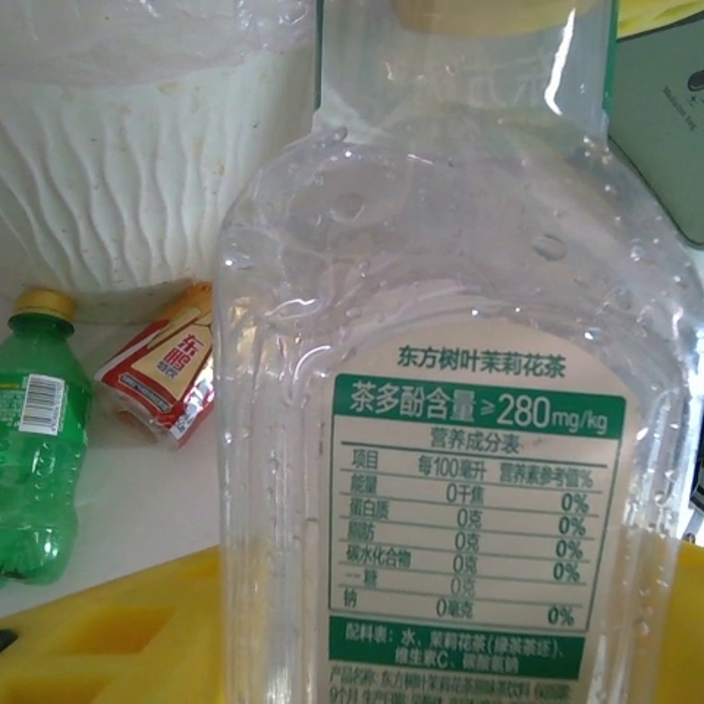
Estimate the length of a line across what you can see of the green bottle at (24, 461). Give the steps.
True size ~ 15.9 cm
Endpoints: (24, 292), (24, 581)
Apparent size = 581 - 292 = 289 px
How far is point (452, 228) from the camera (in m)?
0.066
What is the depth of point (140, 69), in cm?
20.5
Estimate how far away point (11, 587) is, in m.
0.300
